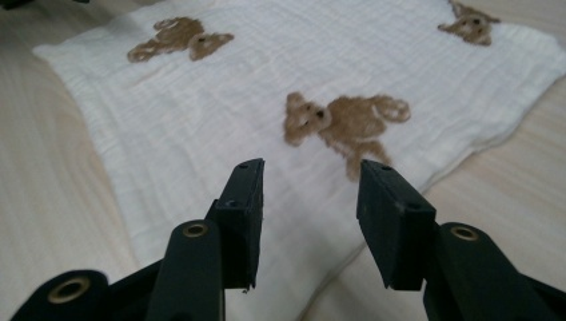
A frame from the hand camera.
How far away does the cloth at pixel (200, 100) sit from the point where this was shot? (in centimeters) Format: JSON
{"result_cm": 19.8}
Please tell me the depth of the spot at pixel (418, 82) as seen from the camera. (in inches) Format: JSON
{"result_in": 7.5}
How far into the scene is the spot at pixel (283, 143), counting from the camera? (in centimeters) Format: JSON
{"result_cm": 17.2}
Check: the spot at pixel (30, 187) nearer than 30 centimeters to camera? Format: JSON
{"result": true}
